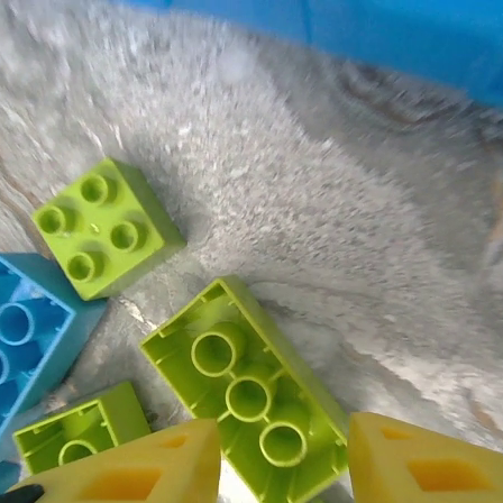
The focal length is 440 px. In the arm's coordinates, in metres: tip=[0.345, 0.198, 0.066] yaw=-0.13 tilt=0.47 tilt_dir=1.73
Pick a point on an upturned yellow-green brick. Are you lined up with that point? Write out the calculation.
Upturned yellow-green brick: pixel (243, 394)
Where the gripper would land: (300, 392)
Error right in the image ≈ -0.016 m
Error up in the image ≈ 0.000 m
Image right, in the arm's axes = (cos(yaw), sin(yaw)) = (cos(-0.13), sin(-0.13)) = (0.992, -0.130)
Image up, in the arm's axes = (-sin(yaw), cos(yaw)) = (0.130, 0.992)
Move = error right × image right + error up × image up = -0.016 × (0.992, -0.130) + 0.000 × (0.130, 0.992) = (-0.016, 0.002) m
New position = tip + move = (0.345, 0.198) + (-0.016, 0.002) = (0.329, 0.200) m
Length of the move = √((-0.016)² + 0.002²) = 0.016 m
Lined up (within 0.02 m)? 0.016 < 0.02, so yes
